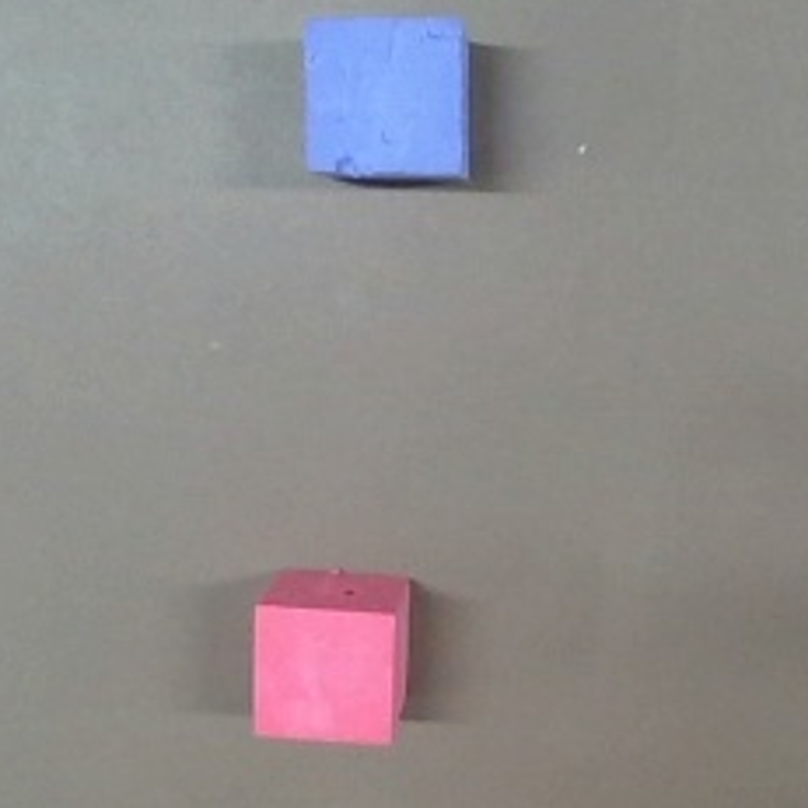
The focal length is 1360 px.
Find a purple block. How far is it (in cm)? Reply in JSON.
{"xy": [390, 96], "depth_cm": 52.6}
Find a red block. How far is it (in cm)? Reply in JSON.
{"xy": [337, 662], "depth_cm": 57.5}
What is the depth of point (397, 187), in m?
0.59
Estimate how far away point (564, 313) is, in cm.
60.1
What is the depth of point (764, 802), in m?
0.65
